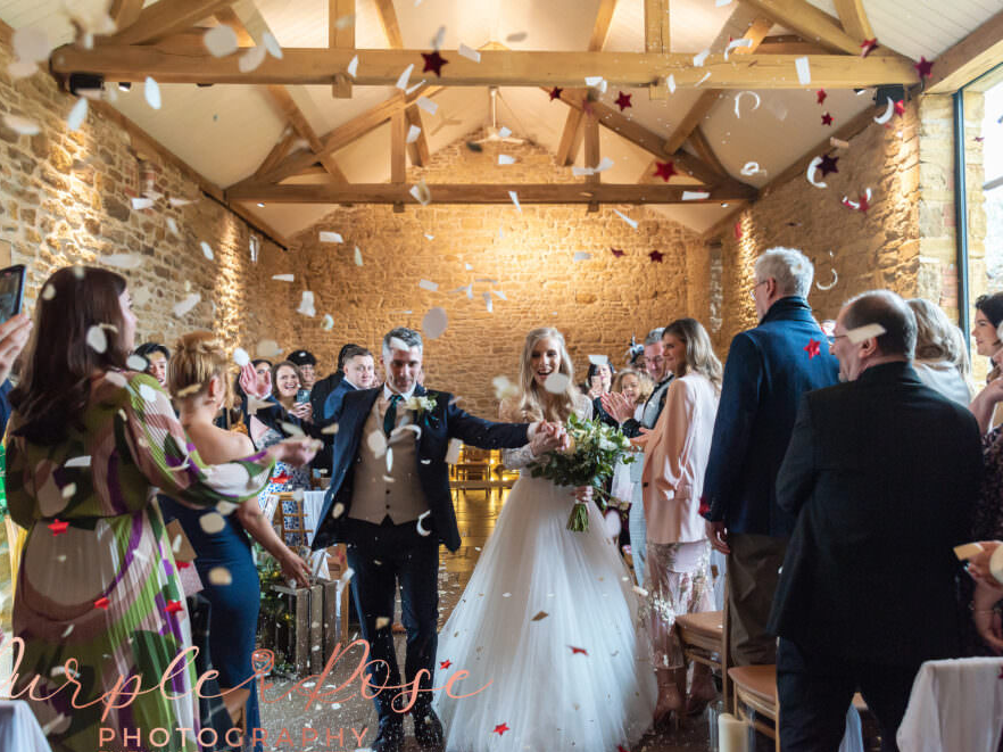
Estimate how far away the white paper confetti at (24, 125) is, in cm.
473.4
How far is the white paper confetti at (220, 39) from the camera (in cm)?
553.1
